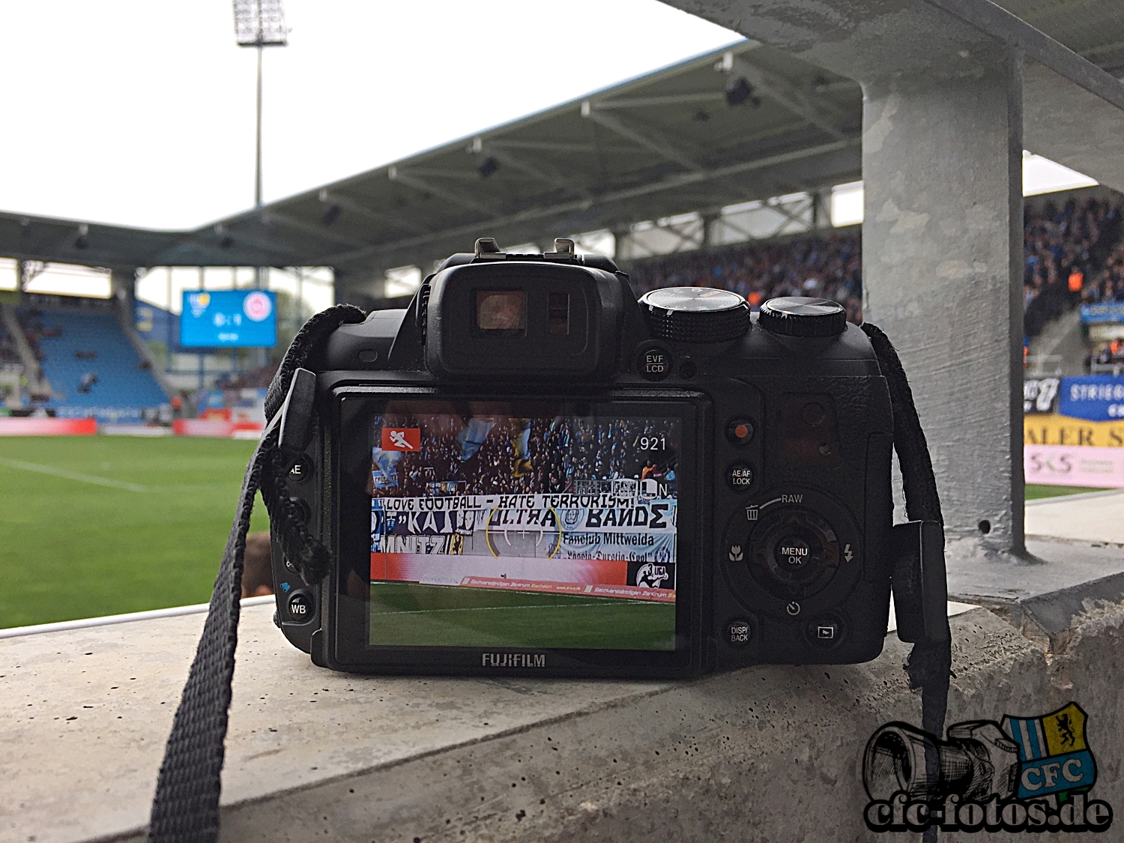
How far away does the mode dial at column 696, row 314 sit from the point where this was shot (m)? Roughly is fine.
Around 0.27 m.
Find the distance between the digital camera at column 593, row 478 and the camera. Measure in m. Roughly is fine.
It's 0.27 m away.
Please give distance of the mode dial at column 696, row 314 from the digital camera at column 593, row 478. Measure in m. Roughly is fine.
Approximately 0.04 m.
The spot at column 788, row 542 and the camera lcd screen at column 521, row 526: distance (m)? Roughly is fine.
Around 0.05 m.
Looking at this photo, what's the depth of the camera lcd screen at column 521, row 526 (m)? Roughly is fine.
I'd estimate 0.27 m.
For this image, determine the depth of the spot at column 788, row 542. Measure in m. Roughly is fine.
Depth: 0.27 m.
